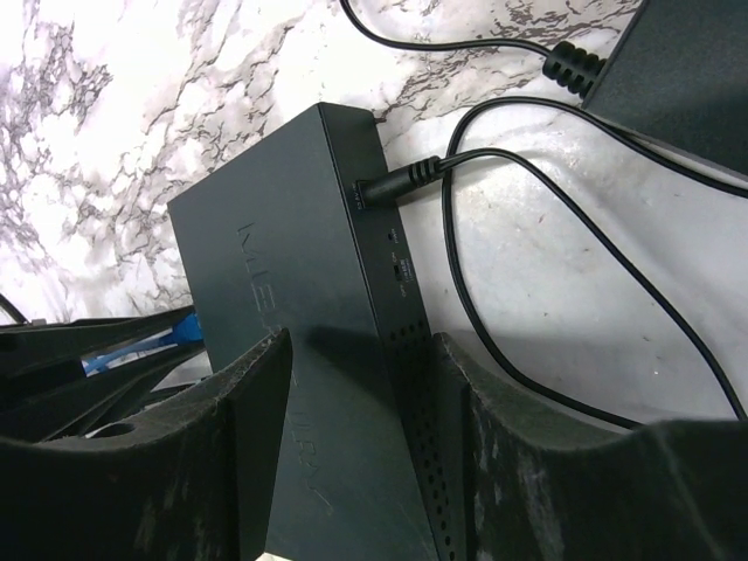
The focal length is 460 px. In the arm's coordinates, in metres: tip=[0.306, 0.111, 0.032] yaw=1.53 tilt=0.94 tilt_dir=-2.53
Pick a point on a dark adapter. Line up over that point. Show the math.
Dark adapter: at (284, 248)
Spot straight below the gripper: (359, 343)
Offset right in the image ≈ -0.026 m
Offset up in the image ≈ 0.031 m
Image right, in the arm's axes = (cos(yaw), sin(yaw)) = (cos(1.53), sin(1.53)) = (0.041, 0.999)
Image up, in the arm's axes = (-sin(yaw), cos(yaw)) = (-0.999, 0.041)
Move = offset right × image right + offset up × image up = -0.026 × (0.041, 0.999) + 0.031 × (-0.999, 0.041) = (-0.032, -0.025) m
New position = tip + move = (0.306, 0.111) + (-0.032, -0.025) = (0.274, 0.086) m
Distance to move = √((-0.032)² + (-0.025)²) = 0.041 m
Already lined up (within 0.02 m)? 0.041 ≥ 0.02, so no
